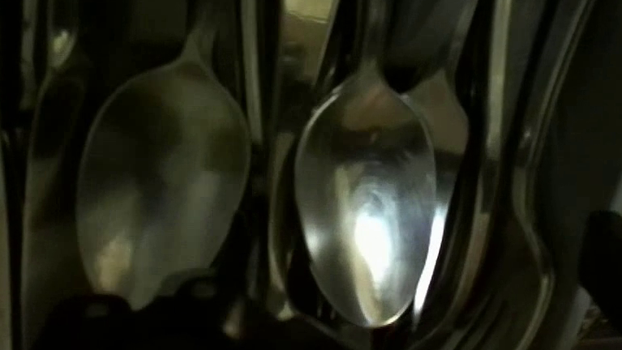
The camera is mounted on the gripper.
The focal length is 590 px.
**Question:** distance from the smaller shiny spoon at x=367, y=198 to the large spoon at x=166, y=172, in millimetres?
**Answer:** About 50 mm

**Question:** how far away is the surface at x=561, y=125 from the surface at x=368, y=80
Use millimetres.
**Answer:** About 59 mm

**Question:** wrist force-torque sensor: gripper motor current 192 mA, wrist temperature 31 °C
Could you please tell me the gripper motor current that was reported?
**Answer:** The gripper motor current is 192 mA.

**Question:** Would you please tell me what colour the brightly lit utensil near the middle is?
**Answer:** It is silver.

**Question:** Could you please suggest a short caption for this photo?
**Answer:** Metal cutlery in dim light

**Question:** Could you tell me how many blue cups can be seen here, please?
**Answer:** There are no blue cups in view.

